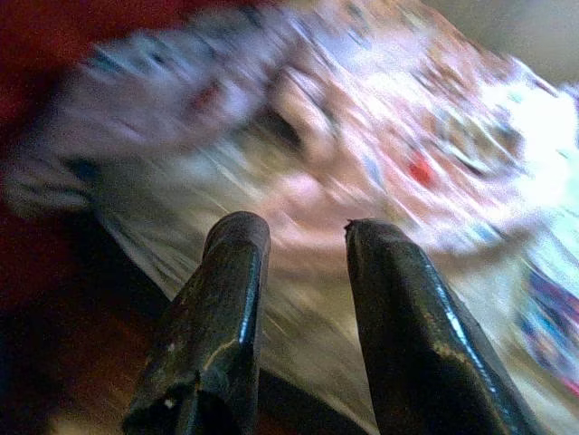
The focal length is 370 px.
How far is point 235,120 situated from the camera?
54.5 centimetres

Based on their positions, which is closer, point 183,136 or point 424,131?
point 183,136

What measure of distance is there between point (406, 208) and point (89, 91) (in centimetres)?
51.0

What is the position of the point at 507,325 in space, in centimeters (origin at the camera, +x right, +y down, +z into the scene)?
(32.3, 16.2, 54.1)

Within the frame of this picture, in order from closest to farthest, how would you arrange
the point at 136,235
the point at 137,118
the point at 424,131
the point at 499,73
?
the point at 137,118, the point at 136,235, the point at 424,131, the point at 499,73

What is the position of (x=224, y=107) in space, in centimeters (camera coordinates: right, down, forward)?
(-9.4, -15.7, 52.4)

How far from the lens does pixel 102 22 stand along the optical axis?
48.8 centimetres

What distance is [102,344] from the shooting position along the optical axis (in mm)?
801

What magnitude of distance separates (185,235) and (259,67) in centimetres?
28.2

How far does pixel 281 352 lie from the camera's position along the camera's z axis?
1.860ft

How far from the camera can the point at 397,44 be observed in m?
1.092

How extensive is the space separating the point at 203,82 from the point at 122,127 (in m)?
0.138

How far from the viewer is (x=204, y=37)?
64.2 centimetres

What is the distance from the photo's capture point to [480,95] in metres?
1.063

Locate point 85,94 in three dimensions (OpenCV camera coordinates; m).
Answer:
(-0.282, -0.168, 0.498)

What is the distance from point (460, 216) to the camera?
0.635 m

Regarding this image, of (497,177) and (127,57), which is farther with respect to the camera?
(497,177)

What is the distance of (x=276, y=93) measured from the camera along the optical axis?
1.991ft

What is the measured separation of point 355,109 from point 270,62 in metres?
0.166

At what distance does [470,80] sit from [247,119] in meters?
0.871

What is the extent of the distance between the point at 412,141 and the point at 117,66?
0.544m

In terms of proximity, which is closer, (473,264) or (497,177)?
(473,264)

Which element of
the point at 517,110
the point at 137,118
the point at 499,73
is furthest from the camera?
the point at 499,73
